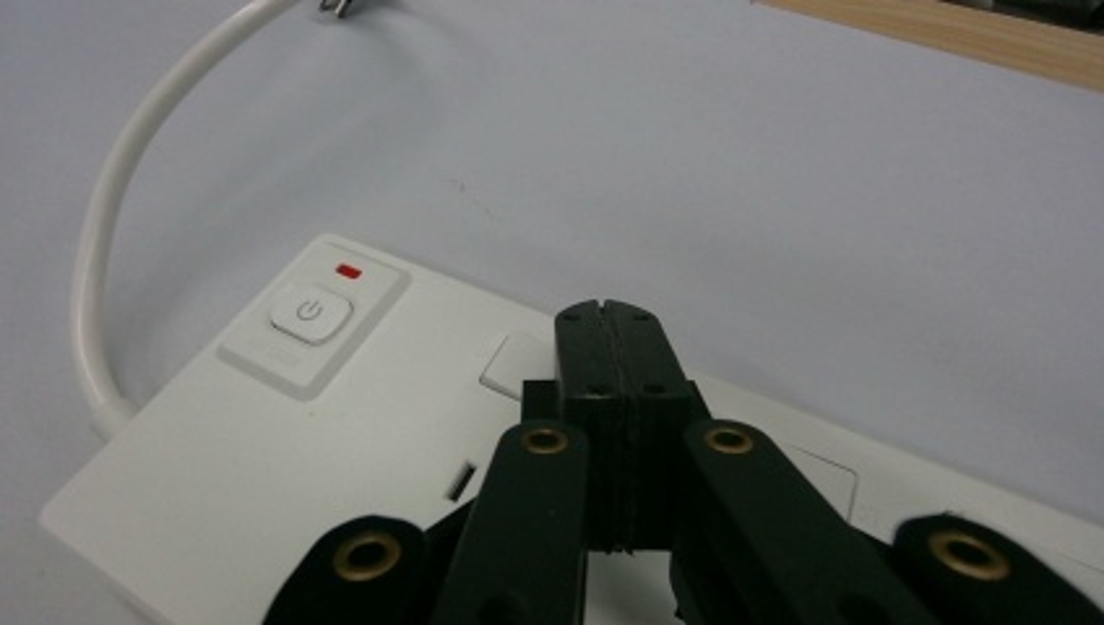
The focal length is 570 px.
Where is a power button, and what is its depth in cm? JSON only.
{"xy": [311, 311], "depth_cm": 12.9}
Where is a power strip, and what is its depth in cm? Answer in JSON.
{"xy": [318, 425], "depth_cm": 11.3}
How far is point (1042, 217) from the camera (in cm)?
17.4
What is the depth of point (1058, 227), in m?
0.171
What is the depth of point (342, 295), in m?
0.132
